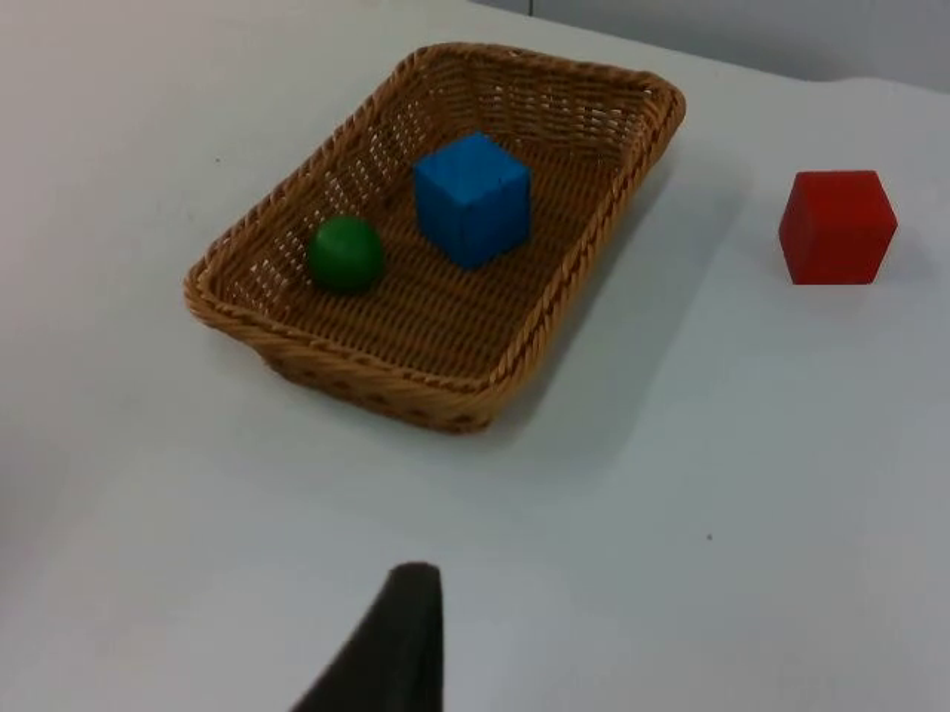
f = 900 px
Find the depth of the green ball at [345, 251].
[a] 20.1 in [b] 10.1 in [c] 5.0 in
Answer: [a] 20.1 in
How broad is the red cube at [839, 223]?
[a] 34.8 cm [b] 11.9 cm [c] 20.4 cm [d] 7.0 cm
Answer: [d] 7.0 cm
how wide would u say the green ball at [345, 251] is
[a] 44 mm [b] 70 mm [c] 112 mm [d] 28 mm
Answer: [a] 44 mm
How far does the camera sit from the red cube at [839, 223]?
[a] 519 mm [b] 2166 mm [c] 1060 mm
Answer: [a] 519 mm
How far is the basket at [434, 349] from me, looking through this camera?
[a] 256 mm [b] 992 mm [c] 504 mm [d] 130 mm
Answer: [c] 504 mm
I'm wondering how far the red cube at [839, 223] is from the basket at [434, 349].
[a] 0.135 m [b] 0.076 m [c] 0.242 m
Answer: [c] 0.242 m
